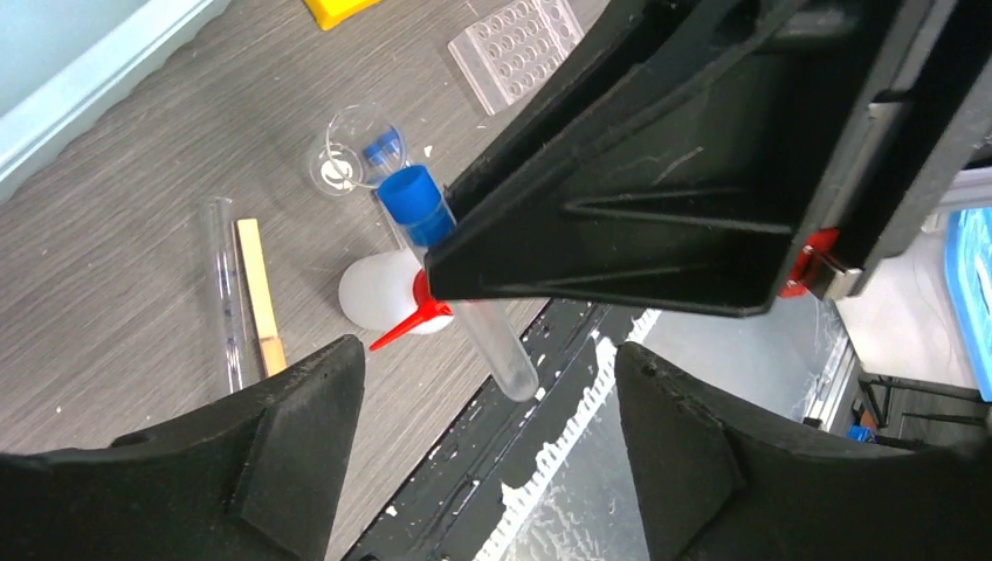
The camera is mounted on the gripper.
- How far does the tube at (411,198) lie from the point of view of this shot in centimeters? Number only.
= 11
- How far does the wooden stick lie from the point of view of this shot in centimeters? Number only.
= 35
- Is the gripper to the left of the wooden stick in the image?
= No
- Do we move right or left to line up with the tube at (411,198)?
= left
